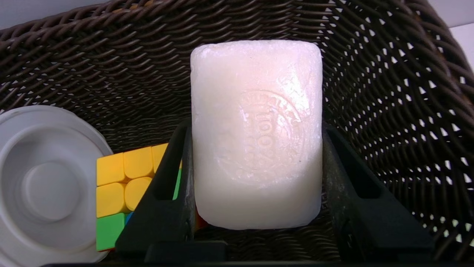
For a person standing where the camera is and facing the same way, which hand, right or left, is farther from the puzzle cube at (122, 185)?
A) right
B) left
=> A
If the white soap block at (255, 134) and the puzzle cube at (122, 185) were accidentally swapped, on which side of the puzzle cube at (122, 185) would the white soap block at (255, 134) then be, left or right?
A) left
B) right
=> A
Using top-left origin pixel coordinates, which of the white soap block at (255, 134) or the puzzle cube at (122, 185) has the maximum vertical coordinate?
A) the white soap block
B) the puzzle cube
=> B
